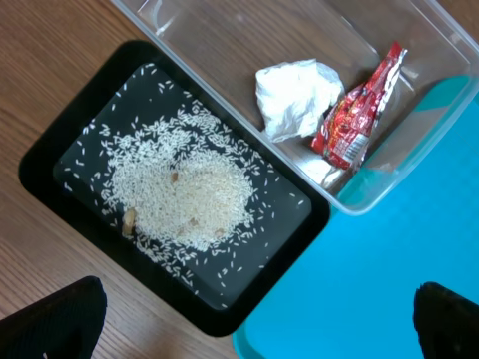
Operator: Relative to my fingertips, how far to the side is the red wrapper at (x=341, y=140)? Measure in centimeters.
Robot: right: 8.3
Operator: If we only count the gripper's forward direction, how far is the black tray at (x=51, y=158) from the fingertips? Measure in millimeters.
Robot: 242
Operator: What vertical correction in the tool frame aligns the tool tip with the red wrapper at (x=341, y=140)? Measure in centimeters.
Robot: down: 3.9
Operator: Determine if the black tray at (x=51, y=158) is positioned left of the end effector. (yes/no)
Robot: yes
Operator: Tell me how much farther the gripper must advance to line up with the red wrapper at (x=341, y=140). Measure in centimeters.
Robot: 25.2
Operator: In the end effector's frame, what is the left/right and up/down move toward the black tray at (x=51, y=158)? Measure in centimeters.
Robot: left: 22.1; down: 5.5
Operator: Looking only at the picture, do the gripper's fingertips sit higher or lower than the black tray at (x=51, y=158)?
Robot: lower
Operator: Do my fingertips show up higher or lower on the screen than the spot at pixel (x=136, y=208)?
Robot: lower
